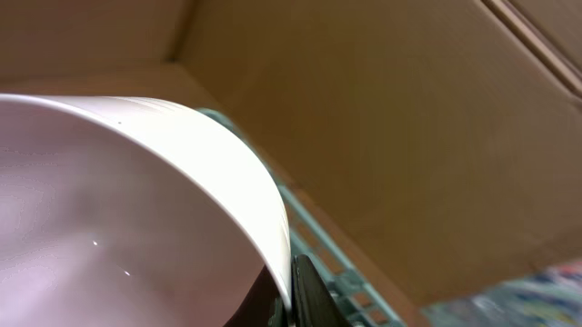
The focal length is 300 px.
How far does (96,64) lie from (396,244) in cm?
64.4

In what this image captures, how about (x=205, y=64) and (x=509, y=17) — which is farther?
(x=205, y=64)

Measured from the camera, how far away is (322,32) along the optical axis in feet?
1.607

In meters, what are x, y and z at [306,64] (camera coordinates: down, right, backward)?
(-0.175, 0.033, -0.525)

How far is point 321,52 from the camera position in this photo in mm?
505

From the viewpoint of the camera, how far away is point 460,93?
1.419 feet

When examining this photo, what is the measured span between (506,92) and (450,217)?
0.225 meters

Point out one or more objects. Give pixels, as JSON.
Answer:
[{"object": "pale pink bowl", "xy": [108, 209]}]

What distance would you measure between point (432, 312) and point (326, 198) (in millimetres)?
326

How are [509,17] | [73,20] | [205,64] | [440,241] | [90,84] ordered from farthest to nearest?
[205,64] > [440,241] > [90,84] > [73,20] > [509,17]

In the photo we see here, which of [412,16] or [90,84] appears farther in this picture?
[90,84]

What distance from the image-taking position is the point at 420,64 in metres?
0.442

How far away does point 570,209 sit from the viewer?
0.428 metres

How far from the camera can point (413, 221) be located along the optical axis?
0.552 meters

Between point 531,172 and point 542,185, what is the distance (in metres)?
0.026

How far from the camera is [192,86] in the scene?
2.092ft

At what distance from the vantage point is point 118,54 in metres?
0.519

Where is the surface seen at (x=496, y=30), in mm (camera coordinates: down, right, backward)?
(-175, 275, -386)
